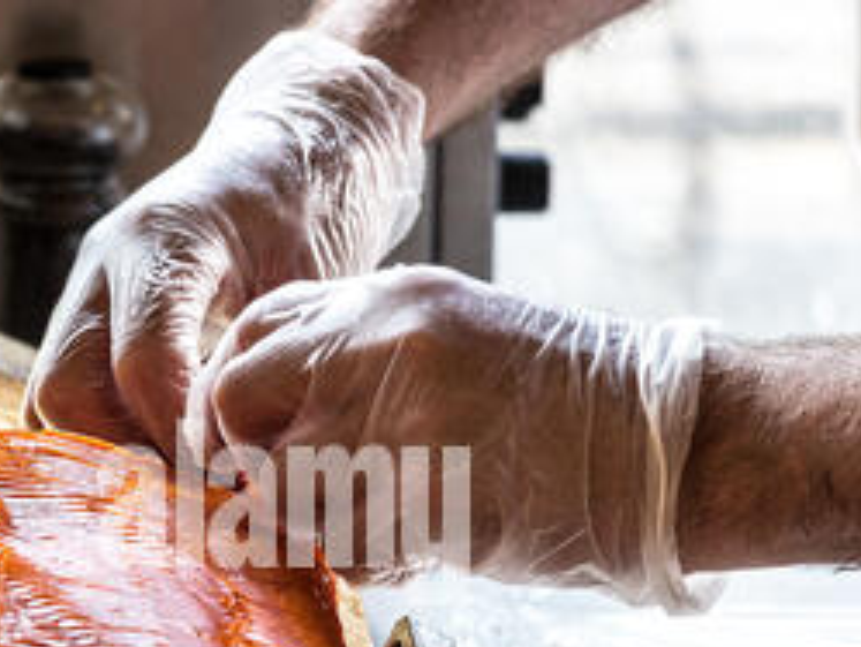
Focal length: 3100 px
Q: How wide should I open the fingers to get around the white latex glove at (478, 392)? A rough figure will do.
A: I'd estimate 9 centimeters.
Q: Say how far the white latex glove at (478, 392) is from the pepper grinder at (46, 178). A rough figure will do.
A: Around 48 centimeters, point to point.
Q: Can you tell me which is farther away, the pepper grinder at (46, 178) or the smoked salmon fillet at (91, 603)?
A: The pepper grinder is further.
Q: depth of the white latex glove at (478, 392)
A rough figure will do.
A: I'd say 95 centimeters.
